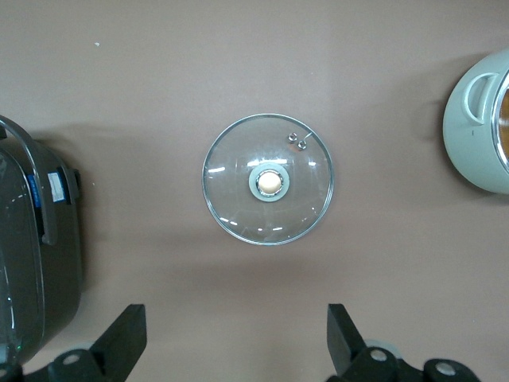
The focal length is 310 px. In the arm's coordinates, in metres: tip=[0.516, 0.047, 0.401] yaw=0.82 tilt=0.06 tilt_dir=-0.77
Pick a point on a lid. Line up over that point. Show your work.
Lid: at (267, 178)
Where the gripper would land: (251, 194)
Error right in the picture ~ 0.029 m
Error up in the picture ~ 0.032 m
Picture right, in the arm's axes = (cos(yaw), sin(yaw)) = (cos(0.82), sin(0.82)) = (0.682, 0.731)
Picture up, in the arm's axes = (-sin(yaw), cos(yaw)) = (-0.731, 0.682)
Move = error right * picture right + error up * picture up = 0.029 * (0.682, 0.731) + 0.032 * (-0.731, 0.682) = (-0.004, 0.043) m
Target = tip + move = (0.516, 0.047) + (-0.004, 0.043) = (0.512, 0.090) m
Distance to move = sqrt((-0.004)**2 + 0.043**2) = 0.043 m
Lined up already (within 0.02 m)? 0.043 >= 0.02, so no
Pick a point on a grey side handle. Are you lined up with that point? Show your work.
Grey side handle: at (30, 147)
Where the gripper would land: (251, 194)
Error right in the picture ~ -0.301 m
Error up in the picture ~ 0.092 m
Picture right, in the arm's axes = (cos(yaw), sin(yaw)) = (cos(0.82), sin(0.82)) = (0.682, 0.731)
Picture up, in the arm's axes = (-sin(yaw), cos(yaw)) = (-0.731, 0.682)
Move = error right * picture right + error up * picture up = -0.301 * (0.682, 0.731) + 0.092 * (-0.731, 0.682) = (-0.273, -0.157) m
Target = tip + move = (0.516, 0.047) + (-0.273, -0.157) = (0.243, -0.110) m
Distance to move = sqrt((-0.273)**2 + (-0.157)**2) = 0.315 m
Lined up (within 0.02 m)? 0.315 >= 0.02, so no
